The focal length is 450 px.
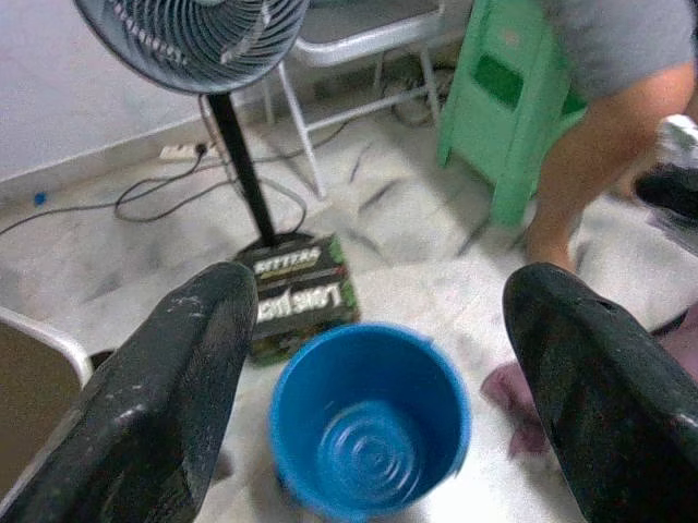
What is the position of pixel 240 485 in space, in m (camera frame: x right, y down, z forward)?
(-0.194, 0.386, 0.763)

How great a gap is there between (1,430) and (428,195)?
1019mm

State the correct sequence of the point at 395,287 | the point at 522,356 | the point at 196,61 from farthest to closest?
the point at 395,287 > the point at 196,61 > the point at 522,356

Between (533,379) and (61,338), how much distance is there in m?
0.370

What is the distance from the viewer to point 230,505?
29.30 inches

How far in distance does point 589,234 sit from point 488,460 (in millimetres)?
603

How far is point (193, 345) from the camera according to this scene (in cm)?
6.3

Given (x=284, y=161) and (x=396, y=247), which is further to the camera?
(x=284, y=161)

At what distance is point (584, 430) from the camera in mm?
70

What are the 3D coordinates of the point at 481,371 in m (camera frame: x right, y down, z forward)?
(0.250, 0.212, 0.862)

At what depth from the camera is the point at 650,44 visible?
599mm

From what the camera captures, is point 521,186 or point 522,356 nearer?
point 522,356

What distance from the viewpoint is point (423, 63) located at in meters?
1.186

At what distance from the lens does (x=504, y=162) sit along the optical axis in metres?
1.002

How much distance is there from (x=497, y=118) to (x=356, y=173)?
1.320ft

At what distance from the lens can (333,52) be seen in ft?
3.046

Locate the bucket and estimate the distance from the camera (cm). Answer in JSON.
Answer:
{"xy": [372, 413], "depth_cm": 81.4}

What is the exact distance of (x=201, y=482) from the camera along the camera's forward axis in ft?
0.240
